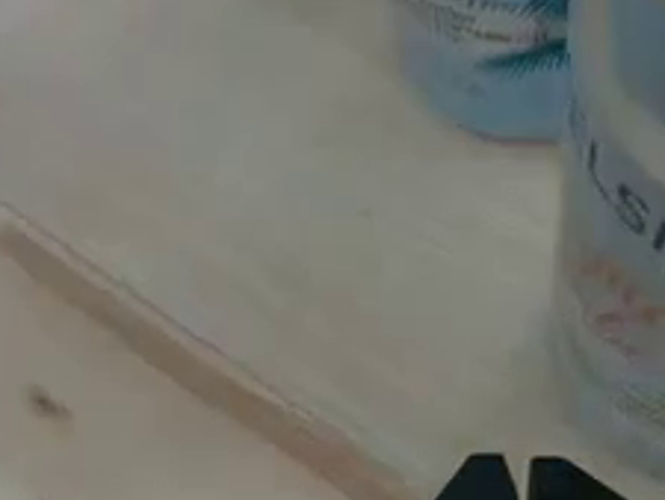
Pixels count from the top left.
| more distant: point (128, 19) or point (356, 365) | point (128, 19) |
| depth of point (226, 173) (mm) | 228 |
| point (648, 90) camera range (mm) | 78 |
